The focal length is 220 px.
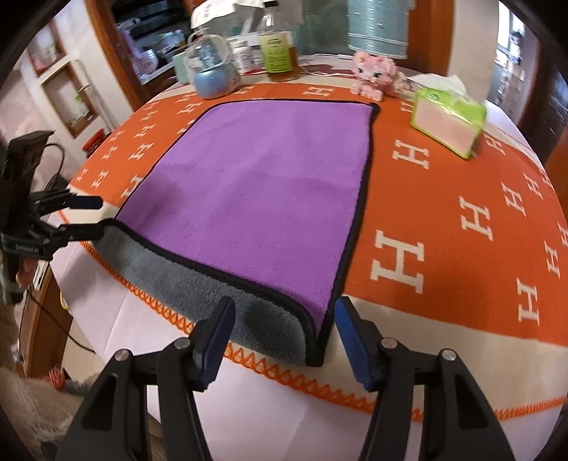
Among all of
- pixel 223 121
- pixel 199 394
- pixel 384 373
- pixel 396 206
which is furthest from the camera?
pixel 223 121

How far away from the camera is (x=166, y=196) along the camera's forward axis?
22.8cm

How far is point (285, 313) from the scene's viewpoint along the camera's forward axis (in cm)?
13.3

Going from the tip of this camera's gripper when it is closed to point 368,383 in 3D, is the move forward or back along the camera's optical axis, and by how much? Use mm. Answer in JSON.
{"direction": "back", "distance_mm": 67}

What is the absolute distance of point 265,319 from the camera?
0.441ft

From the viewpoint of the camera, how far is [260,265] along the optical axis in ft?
0.55

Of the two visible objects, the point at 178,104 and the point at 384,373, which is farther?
the point at 178,104

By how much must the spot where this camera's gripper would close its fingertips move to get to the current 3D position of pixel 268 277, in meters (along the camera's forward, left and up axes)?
(0.034, 0.014, 0.011)

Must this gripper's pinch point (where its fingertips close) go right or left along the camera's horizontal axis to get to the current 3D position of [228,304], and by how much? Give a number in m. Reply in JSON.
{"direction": "left", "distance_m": 0.030}

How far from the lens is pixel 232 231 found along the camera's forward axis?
18.8cm

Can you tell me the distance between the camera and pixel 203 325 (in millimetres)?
87

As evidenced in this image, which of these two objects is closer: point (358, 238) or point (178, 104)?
point (358, 238)

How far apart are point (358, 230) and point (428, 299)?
8.2 cm

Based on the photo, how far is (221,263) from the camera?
0.17 meters

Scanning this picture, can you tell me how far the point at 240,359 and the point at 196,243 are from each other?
0.357 feet

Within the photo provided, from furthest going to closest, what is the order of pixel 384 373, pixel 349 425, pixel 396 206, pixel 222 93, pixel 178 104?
pixel 178 104 > pixel 222 93 > pixel 396 206 > pixel 349 425 > pixel 384 373

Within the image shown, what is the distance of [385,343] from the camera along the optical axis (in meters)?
0.07

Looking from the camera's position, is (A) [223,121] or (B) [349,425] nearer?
(B) [349,425]

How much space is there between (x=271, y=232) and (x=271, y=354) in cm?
9.8

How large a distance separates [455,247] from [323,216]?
0.13m

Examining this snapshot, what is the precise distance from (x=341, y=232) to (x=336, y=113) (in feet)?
0.65

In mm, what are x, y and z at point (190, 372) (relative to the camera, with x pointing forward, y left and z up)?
(64, 35, -47)

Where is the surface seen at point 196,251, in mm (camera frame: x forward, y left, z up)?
(184, 79, -7)

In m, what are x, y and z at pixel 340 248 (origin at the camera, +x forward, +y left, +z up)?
(0.167, -0.043, -0.004)

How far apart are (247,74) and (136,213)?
0.48 m

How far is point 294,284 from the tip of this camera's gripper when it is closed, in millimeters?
30

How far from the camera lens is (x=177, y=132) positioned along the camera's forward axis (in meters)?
0.32
